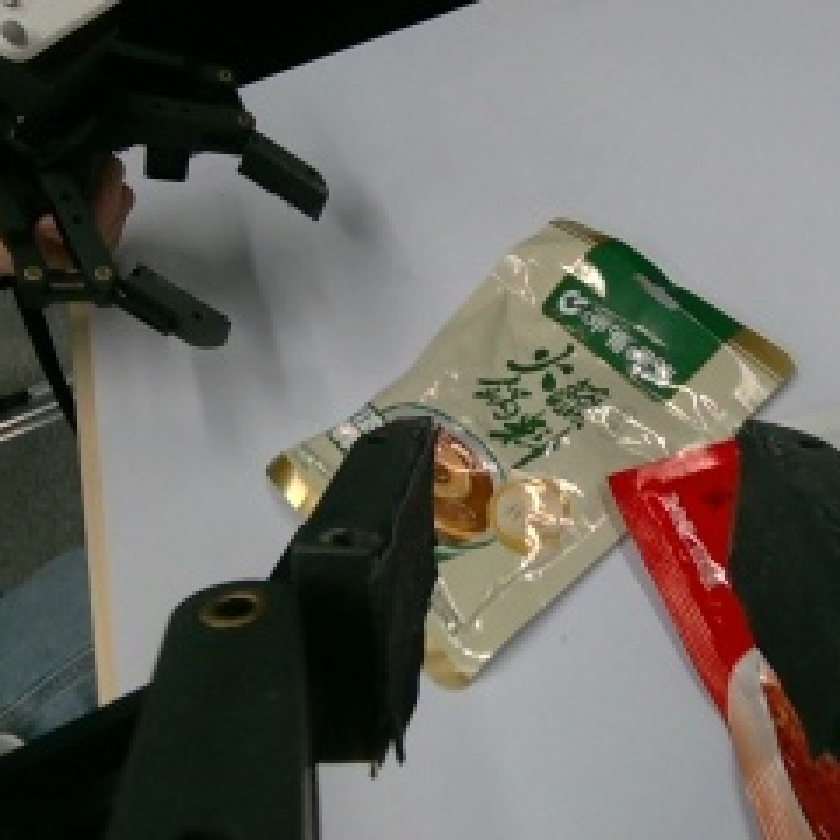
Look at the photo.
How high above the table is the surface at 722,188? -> Measured up from the table, the surface at 722,188 is at 0.000 meters.
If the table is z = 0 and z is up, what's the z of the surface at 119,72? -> The surface at 119,72 is 0.106 meters above the table.
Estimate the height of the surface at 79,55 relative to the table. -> Relative to the table, the height of the surface at 79,55 is 0.125 meters.
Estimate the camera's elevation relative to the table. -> The lens's height over the table is 0.259 meters.
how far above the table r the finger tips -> The tool tip's height over the table is 0.161 meters.
